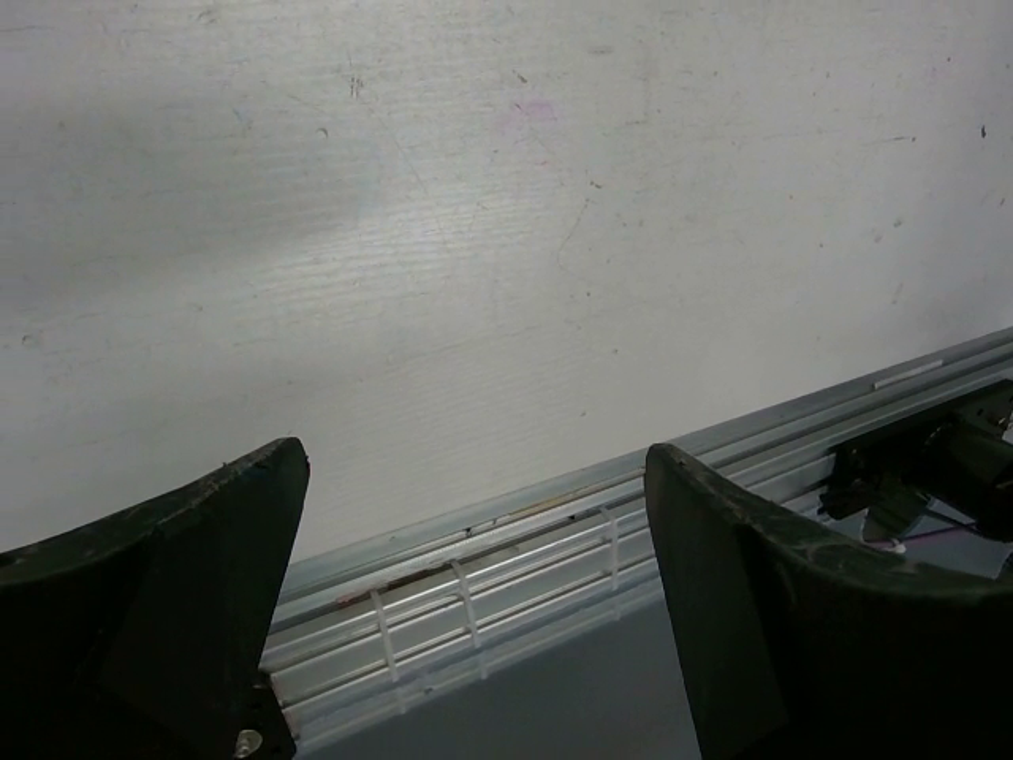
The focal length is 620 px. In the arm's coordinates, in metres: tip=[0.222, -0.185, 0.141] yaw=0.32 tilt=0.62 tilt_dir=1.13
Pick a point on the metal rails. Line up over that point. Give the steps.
Metal rails: at (477, 578)
Where the gripper would land: (345, 305)
Error right in the image ≈ 0.060 m
Error up in the image ≈ -0.176 m
Image right, in the arm's axes = (cos(yaw), sin(yaw)) = (cos(0.32), sin(0.32)) = (0.949, 0.315)
Image up, in the arm's axes = (-sin(yaw), cos(yaw)) = (-0.315, 0.949)
Move = error right × image right + error up × image up = 0.060 × (0.949, 0.315) + (-0.176) × (-0.315, 0.949) = (0.112, -0.148) m
New position = tip + move = (0.222, -0.185) + (0.112, -0.148) = (0.334, -0.333) m
Length of the move = √(0.112² + (-0.148)²) = 0.186 m
Already lined up (within 0.02 m)? 0.186 ≥ 0.02, so no
